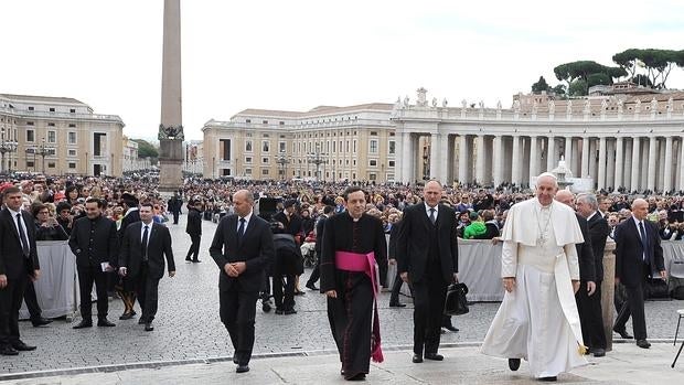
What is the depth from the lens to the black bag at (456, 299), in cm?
735.9
